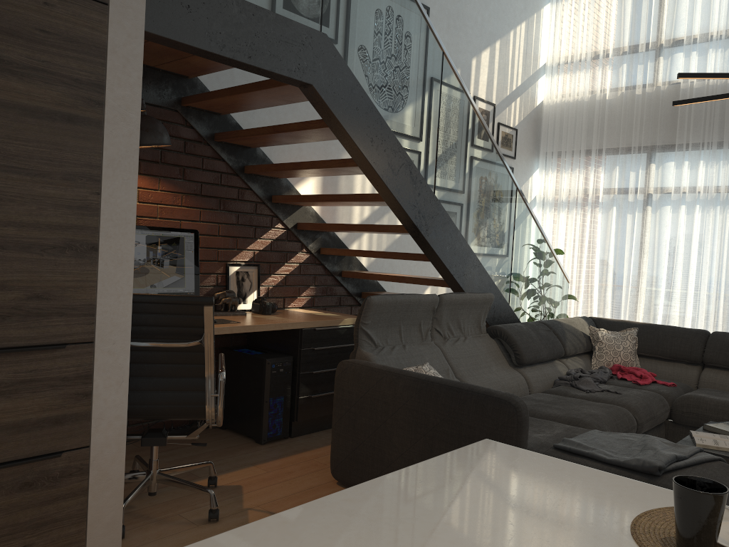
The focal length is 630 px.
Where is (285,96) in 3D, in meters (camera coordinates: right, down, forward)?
(-0.44, -0.97, 3.48)

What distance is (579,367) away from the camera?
4669mm

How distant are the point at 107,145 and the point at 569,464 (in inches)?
70.7

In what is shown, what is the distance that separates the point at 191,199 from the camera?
3.99 meters

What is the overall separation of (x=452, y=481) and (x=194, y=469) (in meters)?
2.27

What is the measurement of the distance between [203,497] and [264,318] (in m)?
1.29

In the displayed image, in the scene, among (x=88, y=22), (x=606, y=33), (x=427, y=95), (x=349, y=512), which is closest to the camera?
(x=349, y=512)

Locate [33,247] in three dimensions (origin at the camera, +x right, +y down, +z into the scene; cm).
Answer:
(-105, -8, 201)

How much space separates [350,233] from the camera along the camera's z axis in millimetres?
5102

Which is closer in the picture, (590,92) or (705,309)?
(705,309)

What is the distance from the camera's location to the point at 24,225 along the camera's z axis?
199cm

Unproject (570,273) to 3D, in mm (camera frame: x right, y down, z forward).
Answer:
(2302, -4, 7052)

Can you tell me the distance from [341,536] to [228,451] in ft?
10.0

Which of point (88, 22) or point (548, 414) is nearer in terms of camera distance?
point (88, 22)

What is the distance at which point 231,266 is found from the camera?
4235mm

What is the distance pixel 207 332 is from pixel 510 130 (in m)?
5.09

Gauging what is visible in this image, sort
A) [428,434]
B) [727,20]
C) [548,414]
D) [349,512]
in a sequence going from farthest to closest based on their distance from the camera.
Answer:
1. [727,20]
2. [548,414]
3. [428,434]
4. [349,512]

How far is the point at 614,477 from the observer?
1.11 m

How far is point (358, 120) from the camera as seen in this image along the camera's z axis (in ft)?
10.9

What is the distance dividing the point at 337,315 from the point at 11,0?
2878 millimetres

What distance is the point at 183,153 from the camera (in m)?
3.93

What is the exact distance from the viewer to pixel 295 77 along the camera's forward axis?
298 cm
